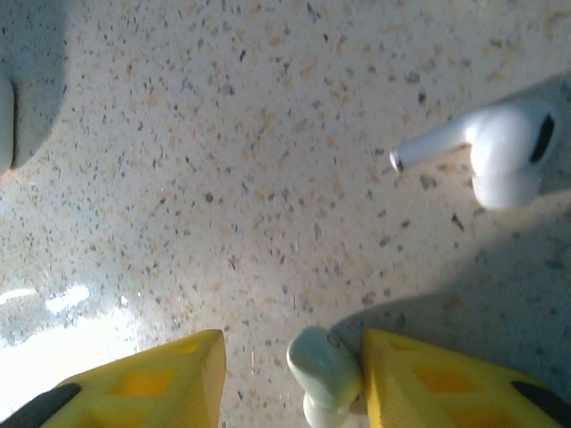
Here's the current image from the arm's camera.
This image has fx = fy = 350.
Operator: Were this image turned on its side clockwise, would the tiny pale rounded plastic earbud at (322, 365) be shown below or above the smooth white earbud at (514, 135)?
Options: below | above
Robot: above
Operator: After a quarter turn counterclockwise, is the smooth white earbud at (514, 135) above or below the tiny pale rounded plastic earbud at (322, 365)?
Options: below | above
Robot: above
